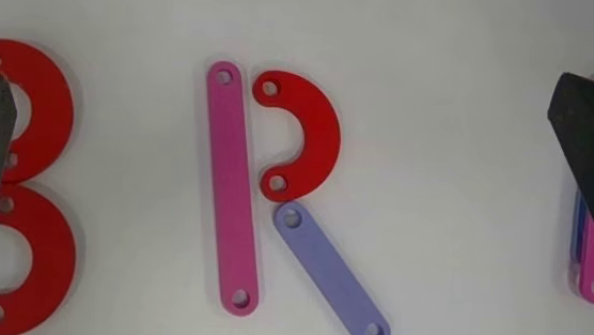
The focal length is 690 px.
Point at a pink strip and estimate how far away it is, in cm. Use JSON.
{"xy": [238, 285], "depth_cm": 34.2}
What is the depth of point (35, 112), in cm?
34.0
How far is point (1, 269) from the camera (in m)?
0.329
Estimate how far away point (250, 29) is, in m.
0.375
